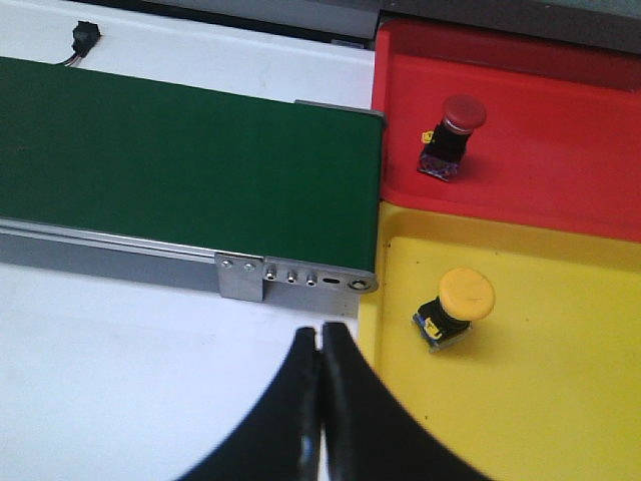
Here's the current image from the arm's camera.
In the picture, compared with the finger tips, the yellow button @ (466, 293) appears higher.
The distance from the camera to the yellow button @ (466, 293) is 32.8 cm.
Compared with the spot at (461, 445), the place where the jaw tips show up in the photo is higher.
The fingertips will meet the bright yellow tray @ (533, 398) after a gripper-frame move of 15.6 cm right, 17.6 cm down and 20.5 cm forward.
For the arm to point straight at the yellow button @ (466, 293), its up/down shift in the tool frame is 8.4 cm down.
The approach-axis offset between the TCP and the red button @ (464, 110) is 32.5 cm.
